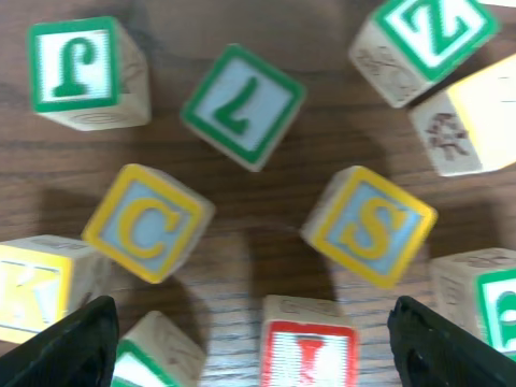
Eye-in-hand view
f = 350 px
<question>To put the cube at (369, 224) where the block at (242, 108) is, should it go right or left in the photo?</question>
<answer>left</answer>
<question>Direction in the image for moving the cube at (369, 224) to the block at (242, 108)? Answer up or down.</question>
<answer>up</answer>
